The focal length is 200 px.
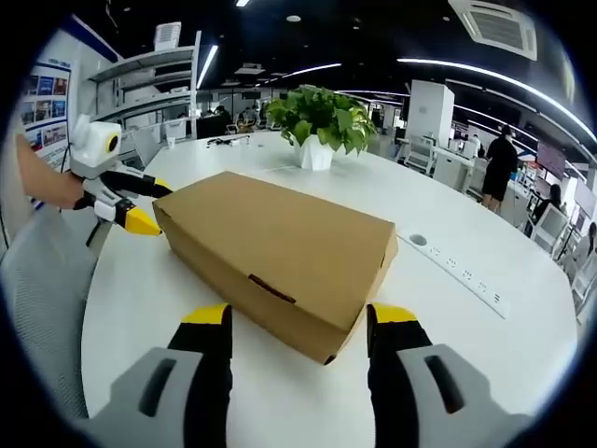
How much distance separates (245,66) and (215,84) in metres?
1.32

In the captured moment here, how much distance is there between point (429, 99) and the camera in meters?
3.54

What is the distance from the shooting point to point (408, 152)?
282.5cm

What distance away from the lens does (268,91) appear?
579.3 centimetres

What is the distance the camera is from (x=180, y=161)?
0.80m

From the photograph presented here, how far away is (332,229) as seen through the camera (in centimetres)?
17.9

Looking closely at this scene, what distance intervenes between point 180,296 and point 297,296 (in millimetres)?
180

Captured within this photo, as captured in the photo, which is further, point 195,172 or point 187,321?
point 195,172

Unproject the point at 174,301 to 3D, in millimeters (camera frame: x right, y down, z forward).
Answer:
(-158, 102, 200)

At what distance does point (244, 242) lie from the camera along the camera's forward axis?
171mm

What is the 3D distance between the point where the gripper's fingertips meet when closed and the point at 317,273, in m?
0.02

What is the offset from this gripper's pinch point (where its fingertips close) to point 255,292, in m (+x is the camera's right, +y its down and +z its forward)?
(-0.046, 0.001, 0.017)

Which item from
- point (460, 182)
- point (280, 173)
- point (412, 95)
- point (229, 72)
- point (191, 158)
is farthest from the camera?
point (229, 72)

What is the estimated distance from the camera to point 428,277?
0.26 metres

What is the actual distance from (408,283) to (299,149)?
21.58 inches

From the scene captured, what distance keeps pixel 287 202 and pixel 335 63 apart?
19.165ft

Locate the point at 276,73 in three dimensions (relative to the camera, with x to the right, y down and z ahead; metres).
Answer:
(-0.736, -4.864, 5.127)

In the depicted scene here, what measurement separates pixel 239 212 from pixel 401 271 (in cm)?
24.9

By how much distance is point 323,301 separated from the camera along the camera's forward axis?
121 mm

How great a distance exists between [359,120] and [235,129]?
5.37 meters

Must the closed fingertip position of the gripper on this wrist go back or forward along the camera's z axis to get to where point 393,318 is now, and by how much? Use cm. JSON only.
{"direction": "back", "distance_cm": 4.8}

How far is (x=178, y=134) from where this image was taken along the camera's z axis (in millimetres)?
1814

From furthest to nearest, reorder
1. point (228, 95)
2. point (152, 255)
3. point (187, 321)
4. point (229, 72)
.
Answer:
point (228, 95), point (229, 72), point (152, 255), point (187, 321)

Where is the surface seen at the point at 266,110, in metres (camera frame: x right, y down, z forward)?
(-0.113, -0.381, 0.598)

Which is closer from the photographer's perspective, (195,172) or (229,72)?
(195,172)

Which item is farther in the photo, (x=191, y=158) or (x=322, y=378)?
(x=191, y=158)

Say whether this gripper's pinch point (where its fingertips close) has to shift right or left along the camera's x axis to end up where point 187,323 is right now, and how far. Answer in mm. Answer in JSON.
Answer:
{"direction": "left", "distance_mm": 67}
